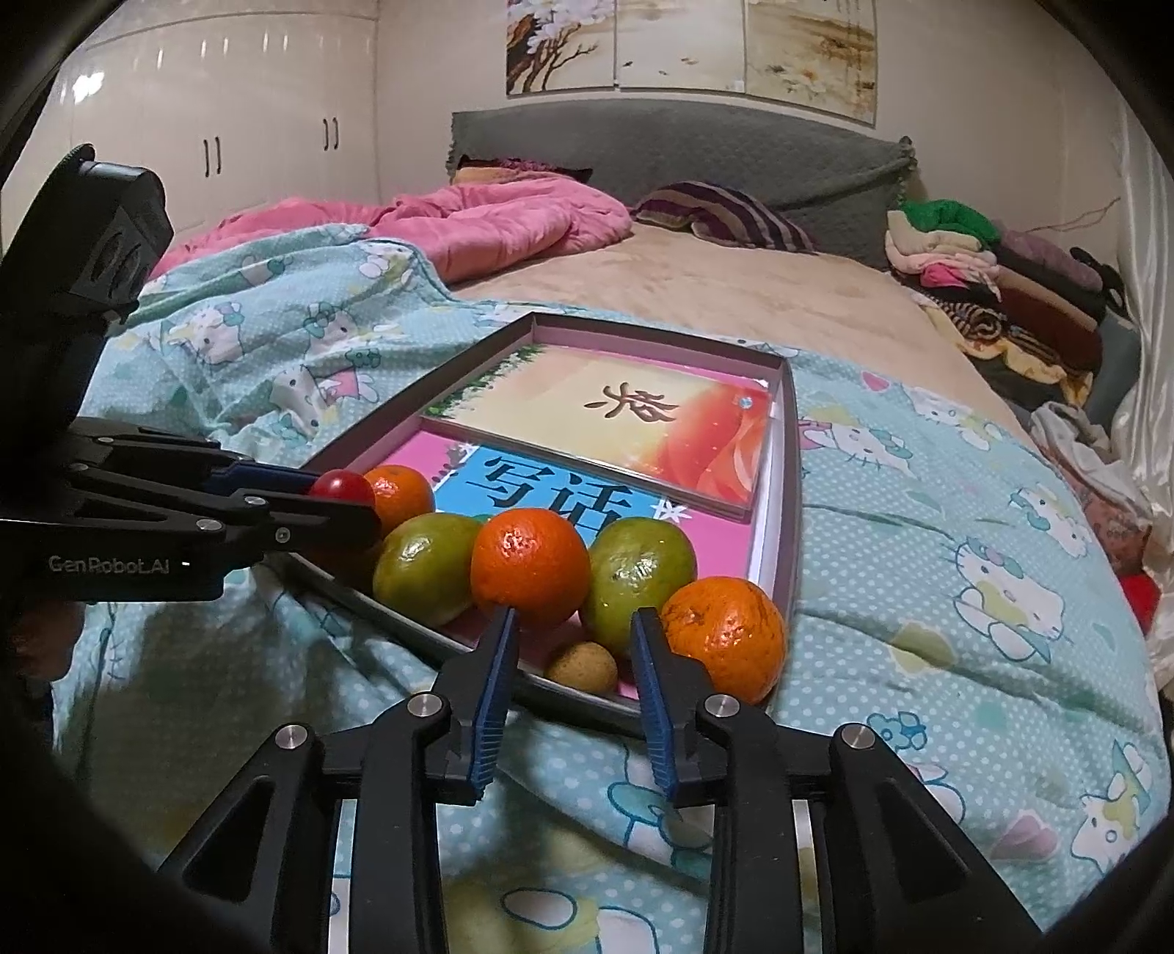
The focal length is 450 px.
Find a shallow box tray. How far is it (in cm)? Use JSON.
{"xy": [791, 470], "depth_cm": 21.3}
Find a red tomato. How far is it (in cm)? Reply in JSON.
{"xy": [342, 486], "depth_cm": 15.1}
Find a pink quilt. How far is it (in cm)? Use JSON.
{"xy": [500, 228], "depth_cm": 69.2}
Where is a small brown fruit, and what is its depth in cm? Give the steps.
Location: (582, 666)
Edges: (557, 656), (618, 677)
Size in the image = √((618 − 557)² + (677 − 656)²) = 65 px
True size ≈ 2.0 cm
Distance = focal length × true size ÷ size in the image = 450 × 2.0 ÷ 65 = 13.8 cm
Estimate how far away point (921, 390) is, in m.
0.35
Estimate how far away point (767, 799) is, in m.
0.05
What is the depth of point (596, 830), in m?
0.09
